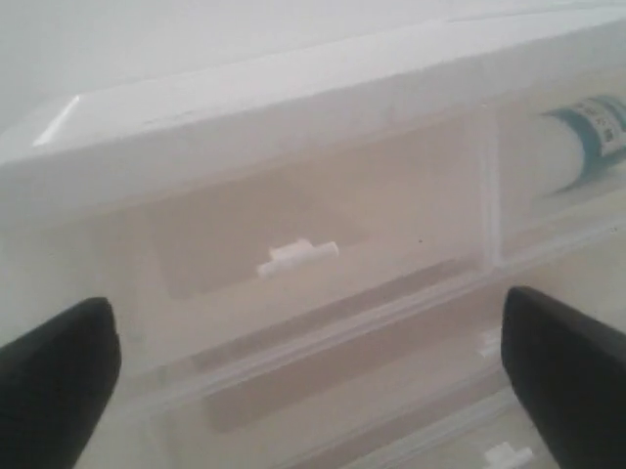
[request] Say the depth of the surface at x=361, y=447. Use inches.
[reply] I'd estimate 8.9 in.
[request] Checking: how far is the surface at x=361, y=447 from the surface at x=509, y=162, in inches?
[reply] About 5.8 in.
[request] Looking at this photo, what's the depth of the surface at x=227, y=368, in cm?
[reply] The camera is 18.8 cm from the surface at x=227, y=368.
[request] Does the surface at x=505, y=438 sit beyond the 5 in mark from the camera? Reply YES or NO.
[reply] YES
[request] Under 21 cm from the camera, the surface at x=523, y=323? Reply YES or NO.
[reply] YES
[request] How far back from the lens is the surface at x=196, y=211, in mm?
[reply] 167 mm or so.
